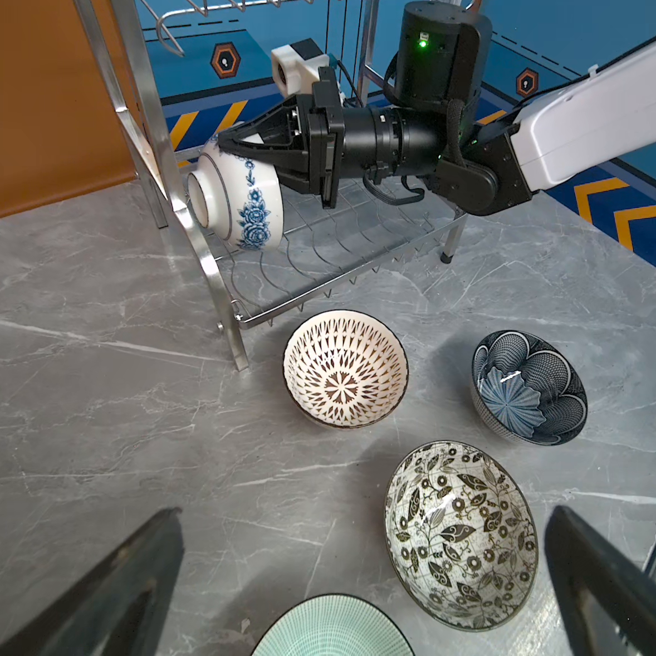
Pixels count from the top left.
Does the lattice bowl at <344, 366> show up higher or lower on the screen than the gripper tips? In the image, the lattice bowl at <344, 366> appears higher than the gripper tips.
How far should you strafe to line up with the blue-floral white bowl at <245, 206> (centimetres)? I need to move sideways to line up with the blue-floral white bowl at <245, 206>, and the move is 10.7 centimetres to the left.
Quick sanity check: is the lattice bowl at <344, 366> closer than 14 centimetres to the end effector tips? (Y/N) N
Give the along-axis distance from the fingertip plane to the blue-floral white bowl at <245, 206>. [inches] For the fingertips to be even with the blue-floral white bowl at <245, 206>, the arm must advance 10.7 inches.
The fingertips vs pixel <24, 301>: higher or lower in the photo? The fingertips are lower in the photo.
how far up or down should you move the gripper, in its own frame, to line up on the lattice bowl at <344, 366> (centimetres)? For the arm to point straight at the lattice bowl at <344, 366>, its up/down shift in the end effector's frame is 12.8 centimetres down.
